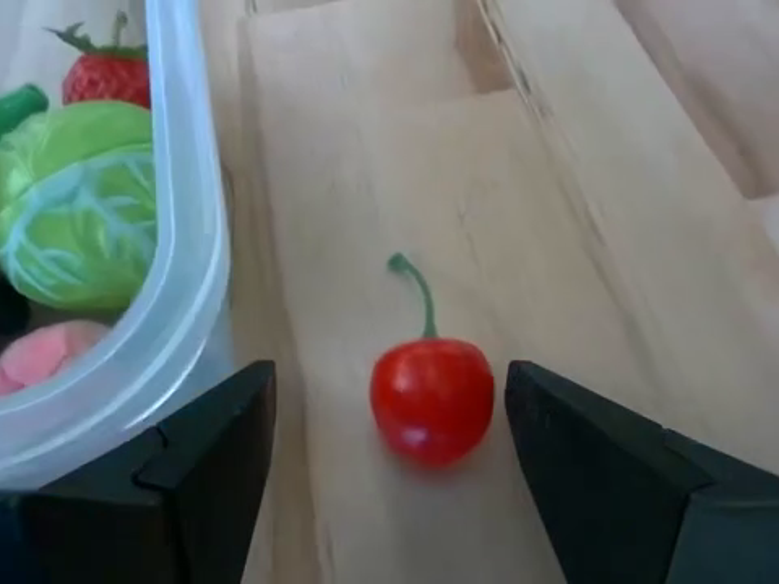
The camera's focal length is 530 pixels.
Input: If you slide a card upward over the picture from the bottom, which of the bright green ball at [67, 177] or the stem at [400, 265] disappears sooner?
Output: the stem
Input: To push the stem at [400, 265] closer to the bright green ball at [67, 177], which way in the camera image should the gripper shove it, right or left?
Output: left
Input: If the stem at [400, 265] were turned to face the bright green ball at [67, 177], would it be facing to the left or right in the photo?
Output: left
